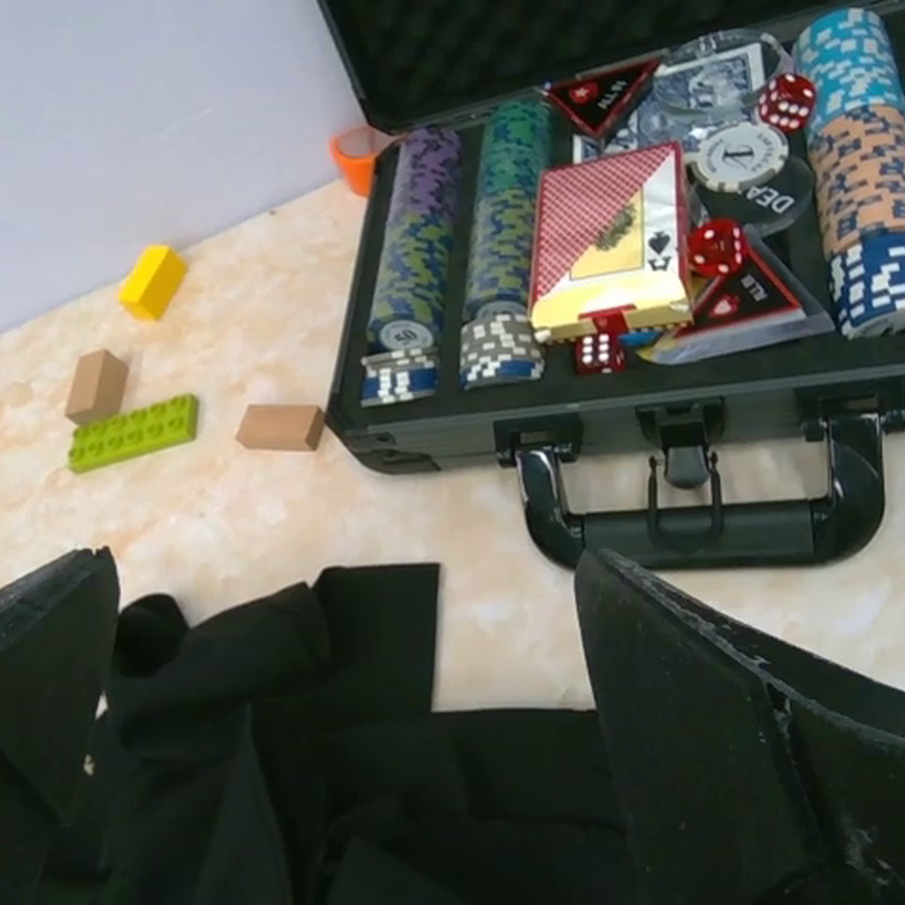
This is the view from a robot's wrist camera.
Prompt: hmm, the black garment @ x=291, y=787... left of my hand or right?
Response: Left.

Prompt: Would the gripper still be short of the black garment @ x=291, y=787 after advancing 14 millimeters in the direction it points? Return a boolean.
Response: True

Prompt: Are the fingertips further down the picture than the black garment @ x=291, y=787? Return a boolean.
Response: False.

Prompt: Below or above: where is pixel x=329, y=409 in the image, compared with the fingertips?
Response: Above.

